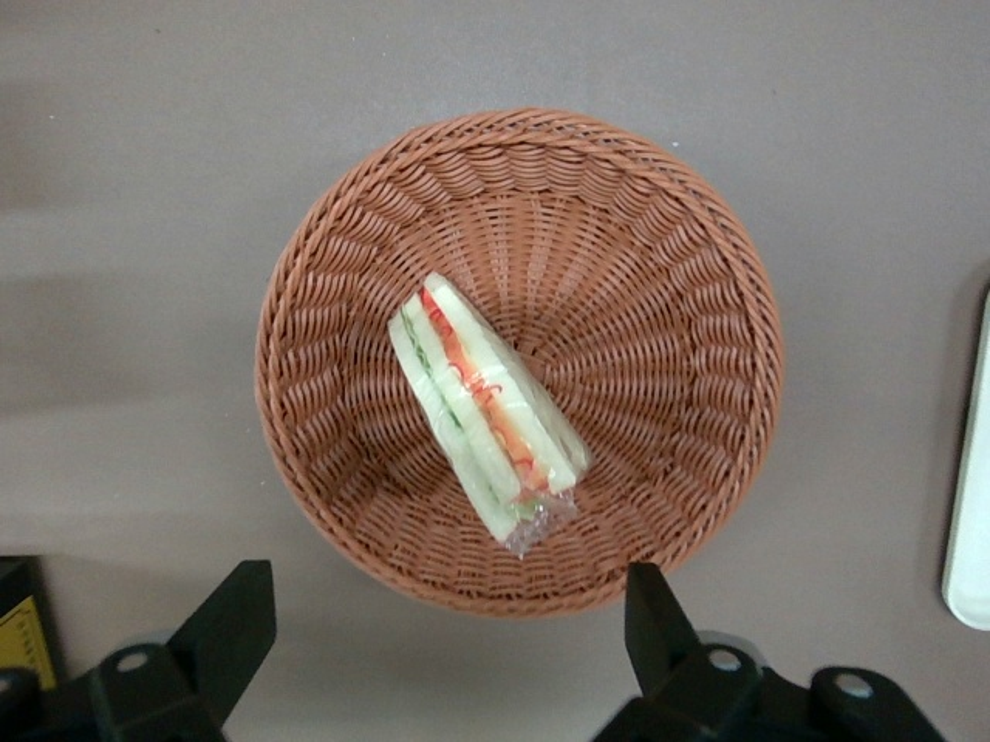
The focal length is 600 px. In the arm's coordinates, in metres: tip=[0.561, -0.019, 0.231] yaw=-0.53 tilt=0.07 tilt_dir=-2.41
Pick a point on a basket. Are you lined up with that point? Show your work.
Basket: pixel (604, 258)
Where the gripper would land: (477, 428)
Error right in the image ≈ 0.072 m
Error up in the image ≈ 0.076 m
Image right, in the arm's axes = (cos(yaw), sin(yaw)) = (cos(-0.53), sin(-0.53)) = (0.863, -0.506)
Image up, in the arm's axes = (-sin(yaw), cos(yaw)) = (0.506, 0.863)
Move = error right × image right + error up × image up = 0.072 × (0.863, -0.506) + 0.076 × (0.506, 0.863) = (0.101, 0.029) m
Goal = tip + move = (0.561, -0.019) + (0.101, 0.029) = (0.662, 0.010) m
Distance to move = √(0.101² + 0.029²) = 0.105 m
Lined up (within 0.02 m)? 0.105 ≥ 0.02, so no
